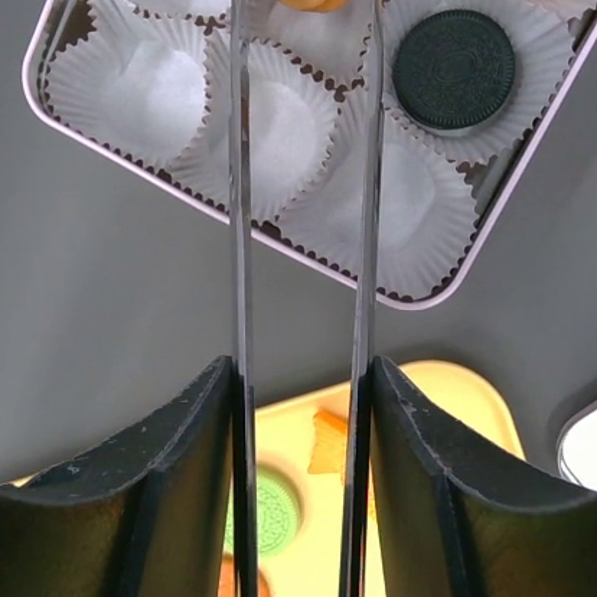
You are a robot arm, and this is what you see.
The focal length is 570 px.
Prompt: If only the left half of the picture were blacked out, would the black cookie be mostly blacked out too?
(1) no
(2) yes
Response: (1)

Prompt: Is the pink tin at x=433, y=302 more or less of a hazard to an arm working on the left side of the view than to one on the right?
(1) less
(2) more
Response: (1)

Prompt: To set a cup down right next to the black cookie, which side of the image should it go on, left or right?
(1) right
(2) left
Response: (1)

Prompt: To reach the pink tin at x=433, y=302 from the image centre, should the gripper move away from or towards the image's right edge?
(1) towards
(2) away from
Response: (1)

